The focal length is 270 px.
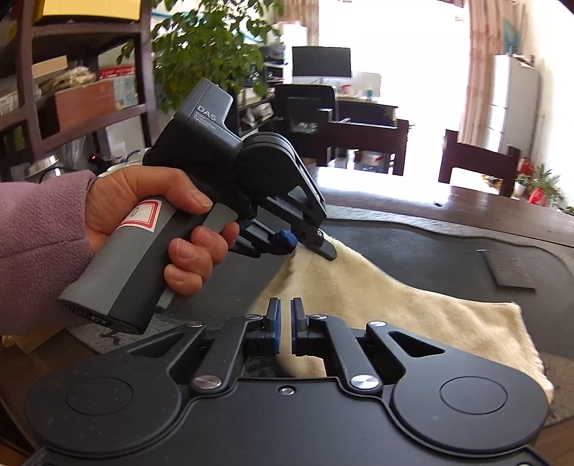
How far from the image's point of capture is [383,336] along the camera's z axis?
7.7 centimetres

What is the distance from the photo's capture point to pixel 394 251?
0.374 metres

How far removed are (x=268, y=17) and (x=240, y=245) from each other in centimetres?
361.1

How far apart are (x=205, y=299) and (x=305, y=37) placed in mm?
3466

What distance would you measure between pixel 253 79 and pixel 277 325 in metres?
1.503

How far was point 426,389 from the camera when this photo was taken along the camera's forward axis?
48 mm

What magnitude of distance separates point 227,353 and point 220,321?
219mm

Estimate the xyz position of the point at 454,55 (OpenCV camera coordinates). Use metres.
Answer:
(2.160, -2.359, 2.333)

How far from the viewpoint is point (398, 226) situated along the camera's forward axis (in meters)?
0.430

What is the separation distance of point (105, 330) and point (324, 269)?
0.252 meters

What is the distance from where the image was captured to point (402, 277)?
0.327 meters

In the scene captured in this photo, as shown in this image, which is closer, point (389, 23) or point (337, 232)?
point (337, 232)

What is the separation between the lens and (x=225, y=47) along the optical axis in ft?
3.208

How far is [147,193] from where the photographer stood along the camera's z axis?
5.26 inches

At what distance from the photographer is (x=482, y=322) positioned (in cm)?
23.1

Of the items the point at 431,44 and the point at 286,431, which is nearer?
the point at 286,431

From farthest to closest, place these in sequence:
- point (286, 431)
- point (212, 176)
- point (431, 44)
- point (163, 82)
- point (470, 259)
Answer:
point (431, 44) > point (163, 82) > point (470, 259) > point (212, 176) > point (286, 431)

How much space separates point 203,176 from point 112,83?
0.836m

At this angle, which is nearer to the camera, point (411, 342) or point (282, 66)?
point (411, 342)

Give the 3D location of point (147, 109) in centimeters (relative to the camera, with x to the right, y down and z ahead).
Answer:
(-50.4, -46.8, 79.7)

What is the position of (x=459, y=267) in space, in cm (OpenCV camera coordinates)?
(25.7, 4.3, 33.8)

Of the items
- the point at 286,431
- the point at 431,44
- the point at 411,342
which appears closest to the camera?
the point at 286,431

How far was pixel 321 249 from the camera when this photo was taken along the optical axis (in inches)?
9.51
